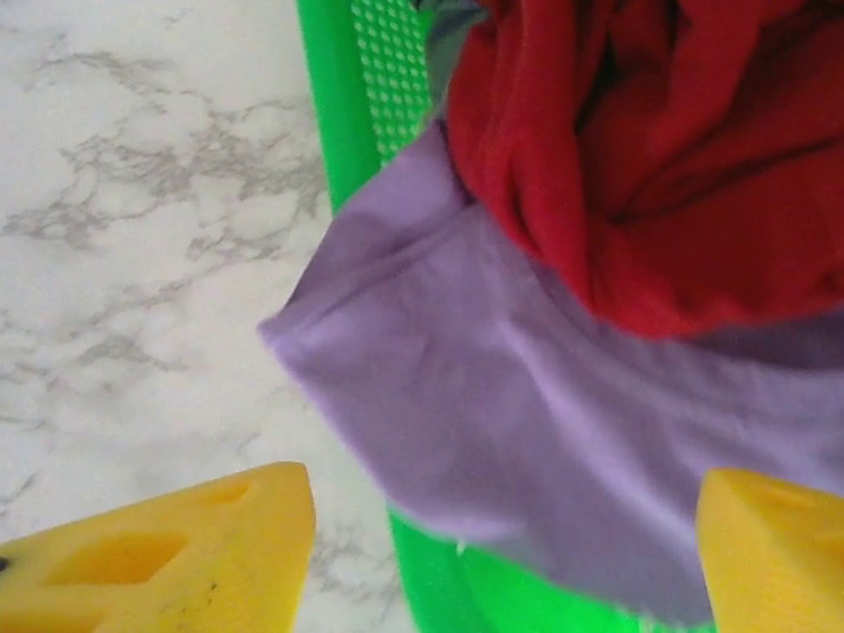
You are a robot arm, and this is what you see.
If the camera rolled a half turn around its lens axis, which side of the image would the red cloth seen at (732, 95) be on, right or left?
Left
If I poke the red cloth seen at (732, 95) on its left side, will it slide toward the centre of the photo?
No
